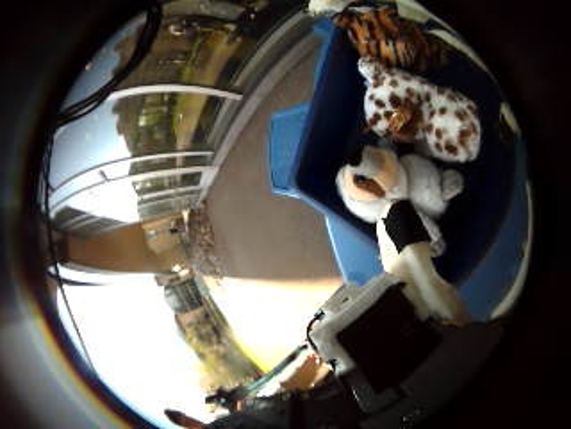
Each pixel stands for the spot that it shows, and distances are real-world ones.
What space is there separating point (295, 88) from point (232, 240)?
2767mm

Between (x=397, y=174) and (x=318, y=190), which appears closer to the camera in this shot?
(x=397, y=174)

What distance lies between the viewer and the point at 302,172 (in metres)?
0.17

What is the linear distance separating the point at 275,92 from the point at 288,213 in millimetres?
1322

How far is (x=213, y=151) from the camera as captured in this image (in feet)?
6.54

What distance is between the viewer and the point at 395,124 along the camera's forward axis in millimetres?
81

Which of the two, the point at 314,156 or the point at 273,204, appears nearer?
the point at 314,156

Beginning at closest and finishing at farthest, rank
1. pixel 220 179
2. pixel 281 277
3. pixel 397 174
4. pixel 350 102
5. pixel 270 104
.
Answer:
pixel 397 174, pixel 350 102, pixel 270 104, pixel 281 277, pixel 220 179

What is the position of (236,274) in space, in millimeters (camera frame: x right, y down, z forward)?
(-1200, 1580, 3110)

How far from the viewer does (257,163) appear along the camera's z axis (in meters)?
1.63

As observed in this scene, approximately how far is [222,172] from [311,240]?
85.82 inches

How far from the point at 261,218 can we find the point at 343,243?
1.64 meters

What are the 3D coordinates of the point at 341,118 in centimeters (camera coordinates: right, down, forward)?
(7.8, -12.6, 15.4)

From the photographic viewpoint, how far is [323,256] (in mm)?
1221

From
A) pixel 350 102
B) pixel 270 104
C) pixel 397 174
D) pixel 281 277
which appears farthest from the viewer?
pixel 281 277

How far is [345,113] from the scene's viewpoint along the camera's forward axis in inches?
5.96

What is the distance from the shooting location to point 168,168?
6.016 feet

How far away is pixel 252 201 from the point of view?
1898 mm

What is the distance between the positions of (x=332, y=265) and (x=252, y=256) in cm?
150.1

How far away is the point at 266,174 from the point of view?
155.5 centimetres

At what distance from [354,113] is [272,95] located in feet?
4.98

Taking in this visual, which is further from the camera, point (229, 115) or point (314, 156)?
point (229, 115)

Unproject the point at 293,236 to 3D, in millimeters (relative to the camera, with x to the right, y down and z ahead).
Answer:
(99, 278, 1457)
